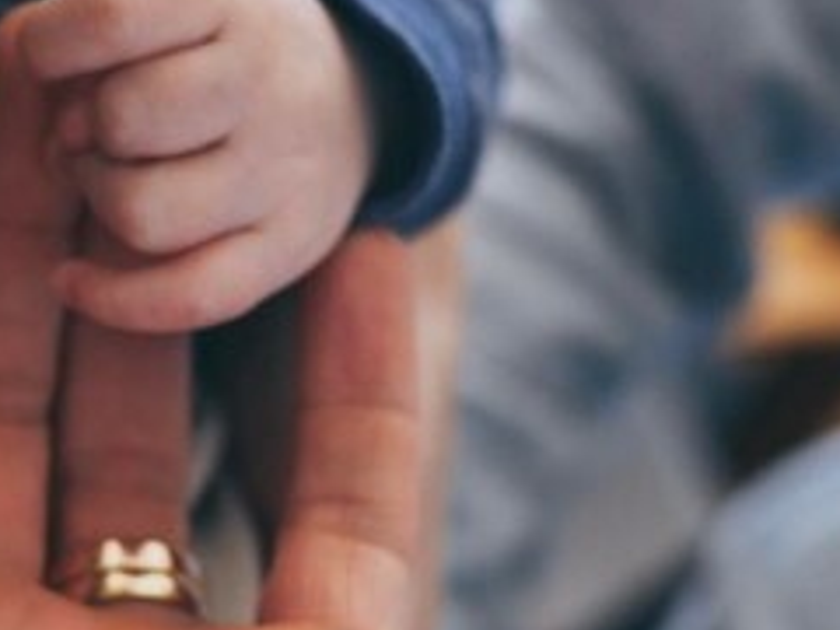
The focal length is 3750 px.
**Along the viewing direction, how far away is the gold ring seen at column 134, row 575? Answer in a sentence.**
From the lens, the gold ring seen at column 134, row 575 is about 17.7 in away.

